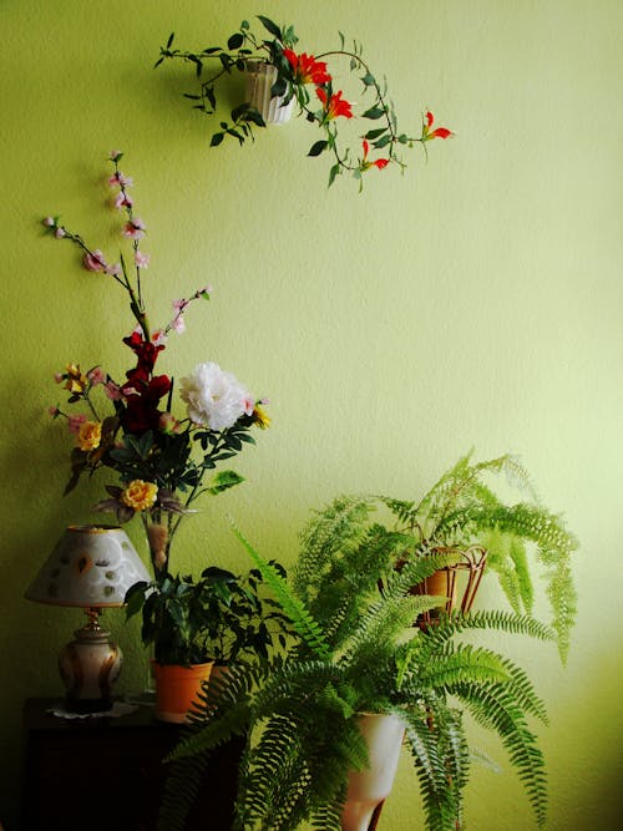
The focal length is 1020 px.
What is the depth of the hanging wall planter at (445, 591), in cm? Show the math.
Edges: (416, 621), (484, 571)
True size: about 20.3 cm
Size in pixels = sqrt((484 - 416)^2 + (621 - 571)^2) = 84 px
Depth = focal length * true size / size in pixels = 1020 * 20.3 / 84 = 246.5 cm
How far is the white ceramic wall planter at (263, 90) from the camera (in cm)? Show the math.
Edges: (249, 63), (282, 124)
True size: about 17.2 cm
Size in pixels = sqrt((282 - 249)^2 + (124 - 63)^2) = 69 px
Depth = focal length * true size / size in pixels = 1020 * 17.2 / 69 = 254.3 cm
